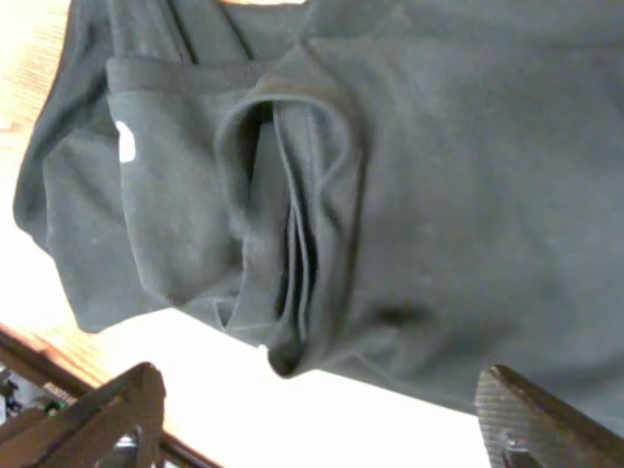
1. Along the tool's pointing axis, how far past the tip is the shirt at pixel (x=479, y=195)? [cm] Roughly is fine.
12
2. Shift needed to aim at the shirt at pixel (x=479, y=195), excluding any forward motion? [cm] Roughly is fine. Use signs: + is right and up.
(8, 0)
